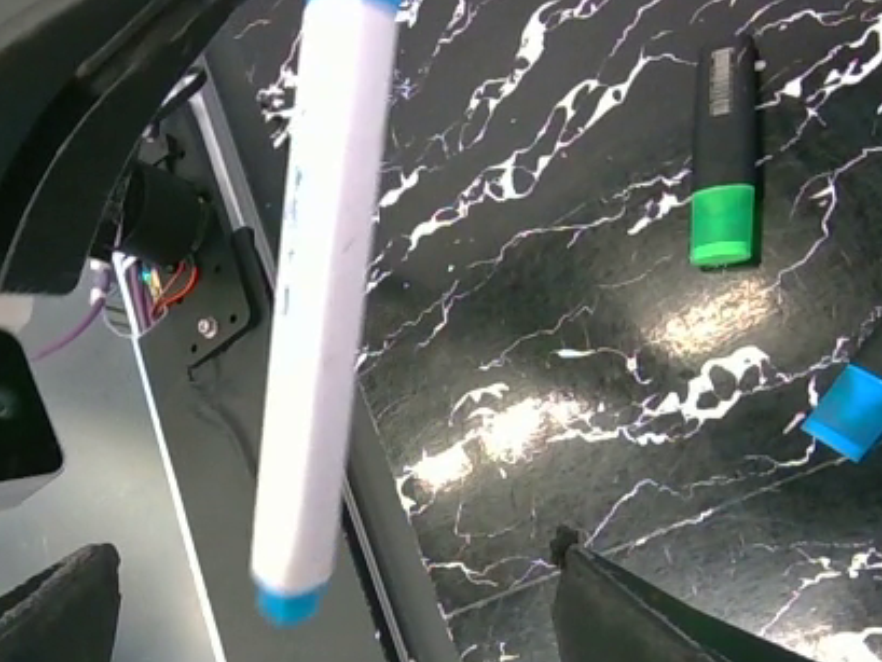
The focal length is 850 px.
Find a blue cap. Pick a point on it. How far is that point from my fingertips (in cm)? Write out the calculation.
Where the fingertips would meet: pixel (330, 563), depth ≈ 14.9 cm
Blue cap: pixel (861, 402), depth ≈ 33.9 cm
Ahead = object depth − fingertip depth = 33.9 − 14.9 = 19.0 cm
Right of the fingertips ≈ 21.2 cm
Down from the fingertips ≈ -4.0 cm
Total distance = √(ahead² + right² + down²) = √(19.0² + 21.2² + (-4.0)²) = 28.7 cm
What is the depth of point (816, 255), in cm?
36.8
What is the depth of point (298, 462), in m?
0.126
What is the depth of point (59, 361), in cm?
69.1
